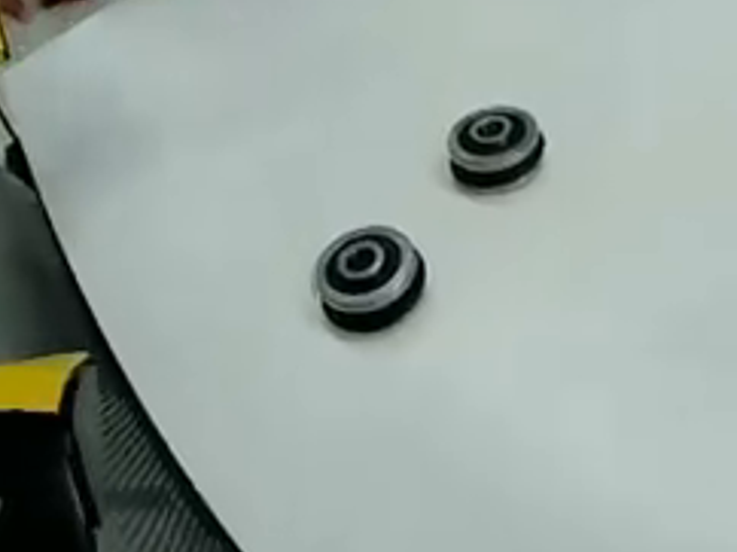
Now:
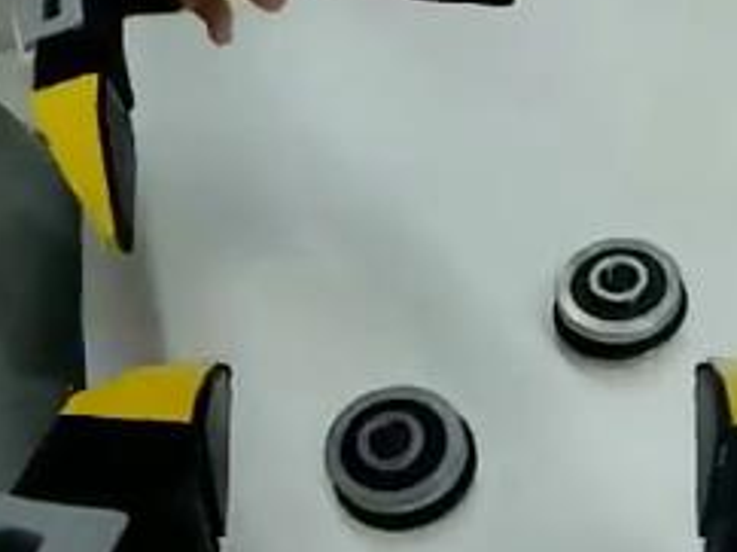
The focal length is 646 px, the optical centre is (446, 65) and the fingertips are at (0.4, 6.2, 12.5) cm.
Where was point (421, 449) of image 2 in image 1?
[384, 261]
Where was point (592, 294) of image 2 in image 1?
[473, 140]
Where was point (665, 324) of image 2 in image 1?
[529, 153]
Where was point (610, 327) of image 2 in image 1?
[490, 160]
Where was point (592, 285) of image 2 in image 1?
[472, 135]
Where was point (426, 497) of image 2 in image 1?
[393, 290]
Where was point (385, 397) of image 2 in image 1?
[351, 236]
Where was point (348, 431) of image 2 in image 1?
[330, 262]
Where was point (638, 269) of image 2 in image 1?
[504, 122]
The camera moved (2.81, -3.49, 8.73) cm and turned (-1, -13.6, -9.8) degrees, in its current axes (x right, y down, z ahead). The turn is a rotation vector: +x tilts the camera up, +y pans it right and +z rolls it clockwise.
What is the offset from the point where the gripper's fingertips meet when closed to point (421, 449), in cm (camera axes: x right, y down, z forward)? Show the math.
Same point in image 1: (384, 261)
Lens distortion: too large to triangulate
Estimated depth ≈ 15.4 cm
Right of the camera ≈ -0.7 cm
Down from the camera ≈ 10.5 cm
From the fingertips = (right, down, depth) − fingertips = (-0.7, 10.5, 15.4) − (0.4, 6.2, 12.5) = (-1.1, 4.3, 2.9) cm
Between the fingers? no
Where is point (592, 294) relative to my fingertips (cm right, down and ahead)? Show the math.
Same point in image 1: (473, 140)
Lens distortion: too large to triangulate
Estimated depth ≈ 19.0 cm
Right of the camera ≈ 4.6 cm
Down from the camera ≈ 7.1 cm
From the fingertips = (right, down, depth) − fingertips = (4.6, 7.1, 19.0) − (0.4, 6.2, 12.5) = (4.2, 0.9, 6.5) cm
Between the fingers? no
